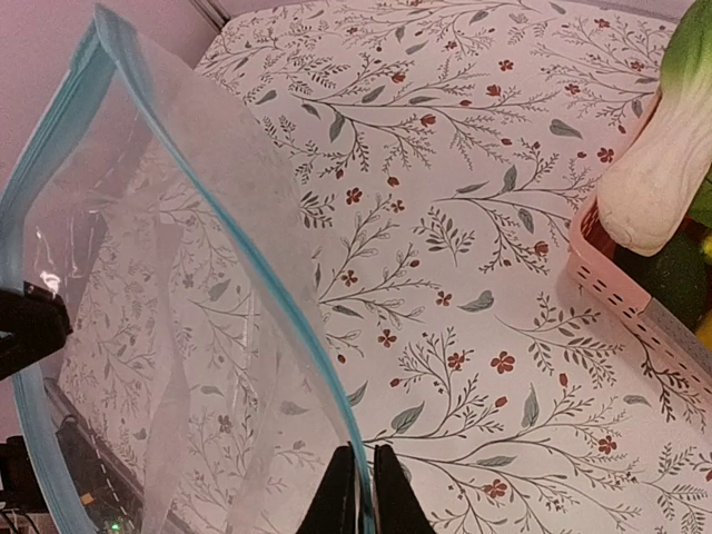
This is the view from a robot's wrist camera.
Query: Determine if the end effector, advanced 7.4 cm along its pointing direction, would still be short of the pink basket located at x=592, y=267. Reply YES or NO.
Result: YES
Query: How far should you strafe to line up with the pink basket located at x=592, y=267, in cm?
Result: right: 13.1
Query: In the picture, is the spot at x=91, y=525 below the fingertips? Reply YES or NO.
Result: YES
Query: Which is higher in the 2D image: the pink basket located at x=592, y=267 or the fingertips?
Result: the pink basket located at x=592, y=267
